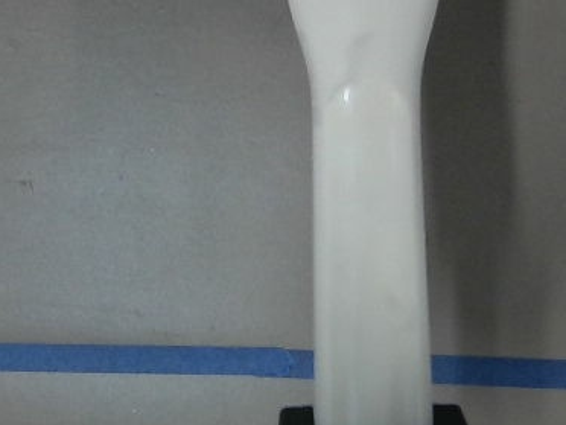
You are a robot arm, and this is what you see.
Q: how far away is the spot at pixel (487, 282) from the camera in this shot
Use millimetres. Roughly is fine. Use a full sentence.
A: The camera depth at the spot at pixel (487, 282) is 222 mm.
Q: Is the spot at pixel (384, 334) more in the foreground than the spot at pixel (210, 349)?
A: yes
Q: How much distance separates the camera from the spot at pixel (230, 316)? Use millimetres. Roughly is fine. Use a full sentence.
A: Relative to the camera, the spot at pixel (230, 316) sits at a depth of 233 mm.
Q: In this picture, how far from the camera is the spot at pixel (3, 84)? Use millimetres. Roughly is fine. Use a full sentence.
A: The distance between the camera and the spot at pixel (3, 84) comes out to 228 mm.
